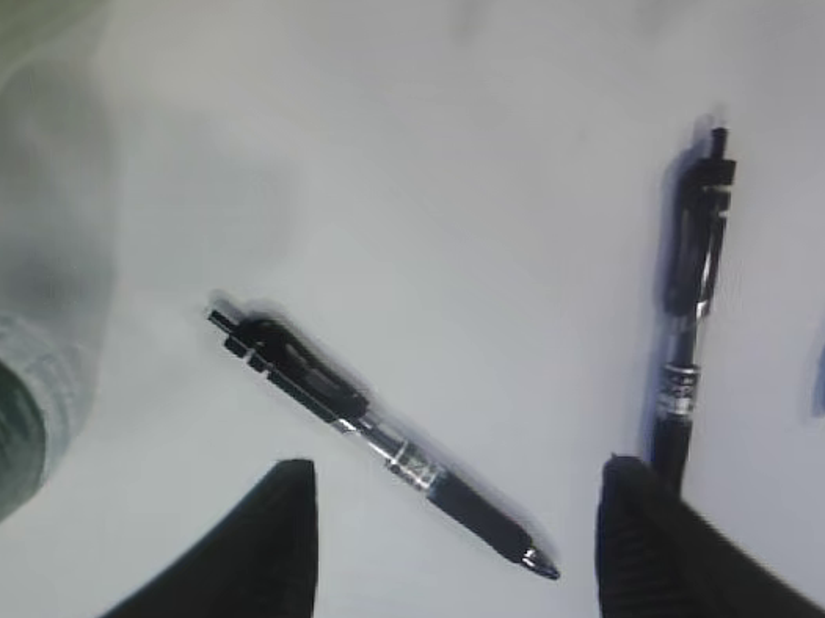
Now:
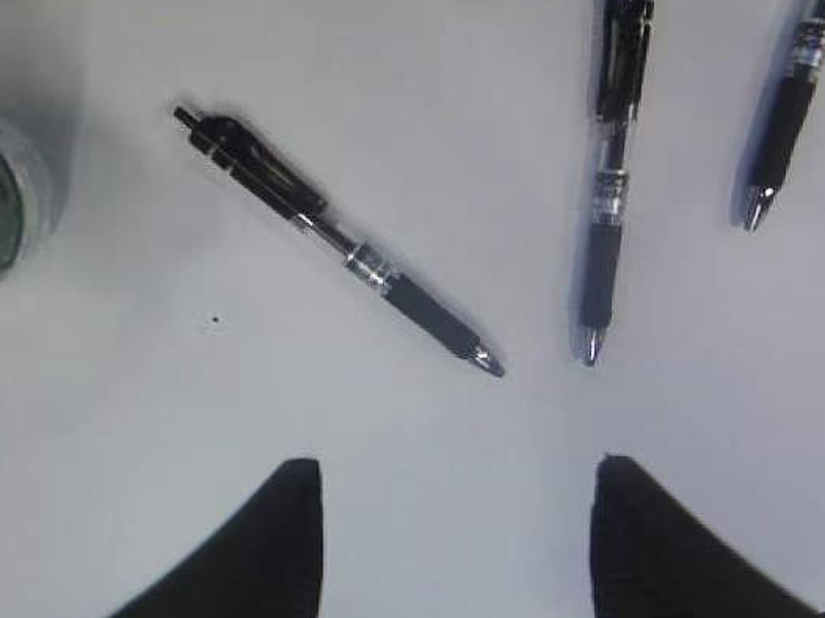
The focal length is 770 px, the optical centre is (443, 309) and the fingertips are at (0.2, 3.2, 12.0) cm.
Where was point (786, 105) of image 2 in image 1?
out of view
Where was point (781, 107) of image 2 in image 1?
out of view
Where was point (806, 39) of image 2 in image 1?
out of view
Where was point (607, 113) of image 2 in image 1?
[676, 308]
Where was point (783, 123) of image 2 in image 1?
out of view
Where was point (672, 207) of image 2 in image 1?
[746, 402]
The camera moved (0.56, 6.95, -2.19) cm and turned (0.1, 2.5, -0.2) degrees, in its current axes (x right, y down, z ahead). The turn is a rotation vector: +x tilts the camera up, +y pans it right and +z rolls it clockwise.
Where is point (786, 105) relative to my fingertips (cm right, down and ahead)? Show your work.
Match in image 1: out of view, so can't triangulate
Depth by eye: about 27.1 cm
Right of the camera: about 11.9 cm
Down from the camera: about -7.1 cm
From the fingertips = (right, down, depth) - fingertips = (11.9, -7.1, 27.1) - (0.2, 3.2, 12.0) = (11.7, -10.3, 15.1) cm
Between the fingers? no
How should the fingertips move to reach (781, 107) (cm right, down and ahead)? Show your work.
Match in image 1: out of view, so can't triangulate
Depth by eye: about 27.2 cm
Right of the camera = (x - centre x) * depth / focal length = (781 - 443) * 27.2 / 770 = 11.9 cm
Down from the camera = (y - centre y) * depth / focal length = (107 - 309) * 27.2 / 770 = -7.1 cm
From the fingertips = (right, down, depth) - fingertips = (11.9, -7.1, 27.2) - (0.2, 3.2, 12.0) = (11.7, -10.3, 15.2) cm
Between the fingers? no
